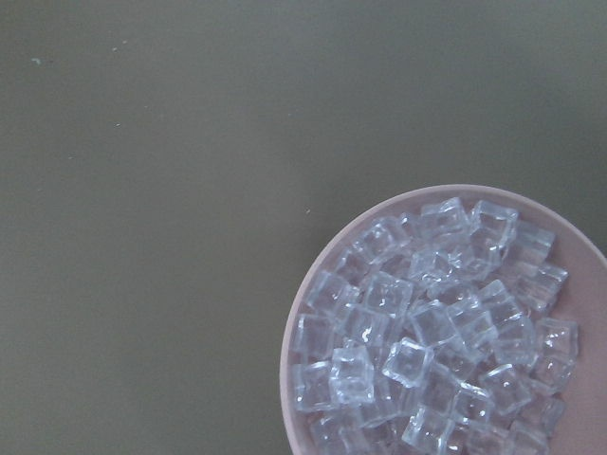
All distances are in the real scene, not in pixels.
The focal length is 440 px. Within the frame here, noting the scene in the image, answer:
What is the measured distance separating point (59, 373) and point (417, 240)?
261mm

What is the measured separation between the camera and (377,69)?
364mm

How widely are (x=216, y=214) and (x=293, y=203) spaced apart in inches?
2.32

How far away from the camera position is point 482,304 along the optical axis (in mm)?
275

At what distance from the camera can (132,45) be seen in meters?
0.35

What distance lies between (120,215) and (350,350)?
0.641ft

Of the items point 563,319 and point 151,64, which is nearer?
point 563,319

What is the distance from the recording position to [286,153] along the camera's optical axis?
13.64 inches

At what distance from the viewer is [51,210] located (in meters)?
0.33

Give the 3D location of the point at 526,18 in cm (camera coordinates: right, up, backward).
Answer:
(19.4, 18.4, -38.2)

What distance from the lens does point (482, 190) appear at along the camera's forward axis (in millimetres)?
248

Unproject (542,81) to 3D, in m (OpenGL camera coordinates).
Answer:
(0.202, 0.126, -0.372)

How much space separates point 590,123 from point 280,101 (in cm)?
25.9

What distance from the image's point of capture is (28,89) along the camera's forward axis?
1.125ft

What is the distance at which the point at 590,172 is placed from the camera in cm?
35.9

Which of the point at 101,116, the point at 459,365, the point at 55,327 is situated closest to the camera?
the point at 459,365

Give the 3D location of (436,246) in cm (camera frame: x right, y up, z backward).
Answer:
(8.1, -1.0, -26.8)

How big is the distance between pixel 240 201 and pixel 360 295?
0.12 m

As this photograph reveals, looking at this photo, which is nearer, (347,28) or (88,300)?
(88,300)

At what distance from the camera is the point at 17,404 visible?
0.991ft

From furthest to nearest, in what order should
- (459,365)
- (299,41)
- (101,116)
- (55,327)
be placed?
(299,41), (101,116), (55,327), (459,365)

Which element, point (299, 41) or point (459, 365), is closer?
point (459, 365)

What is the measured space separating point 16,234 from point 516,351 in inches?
13.87
